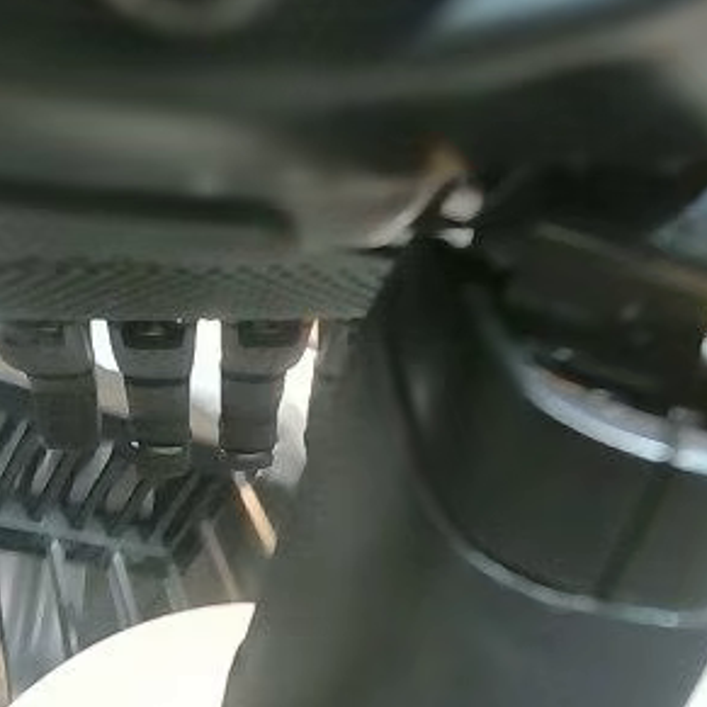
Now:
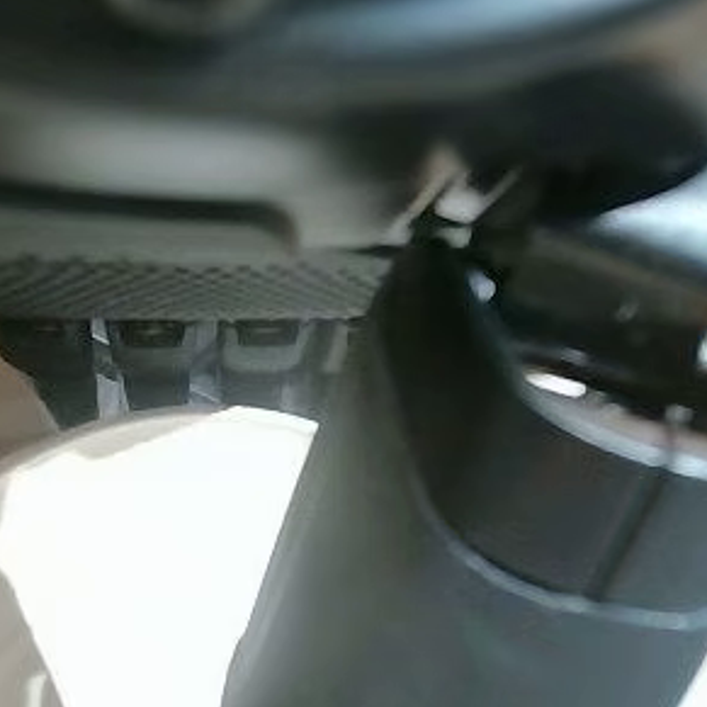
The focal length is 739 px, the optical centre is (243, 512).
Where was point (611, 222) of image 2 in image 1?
moved
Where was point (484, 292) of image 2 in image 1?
on the gripper
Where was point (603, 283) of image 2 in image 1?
on the gripper
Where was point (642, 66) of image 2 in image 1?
on the gripper
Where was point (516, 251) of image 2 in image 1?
on the gripper
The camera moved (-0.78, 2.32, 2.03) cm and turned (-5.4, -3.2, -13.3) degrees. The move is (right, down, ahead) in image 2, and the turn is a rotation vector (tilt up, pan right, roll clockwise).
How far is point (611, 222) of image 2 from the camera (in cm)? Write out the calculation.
In image 1: it moved, so can't triangulate
Depth by eye: about 5.2 cm
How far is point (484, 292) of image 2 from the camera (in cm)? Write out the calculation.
In image 1: it moves with the camera, so can't triangulate
Depth by eye: about 5.4 cm
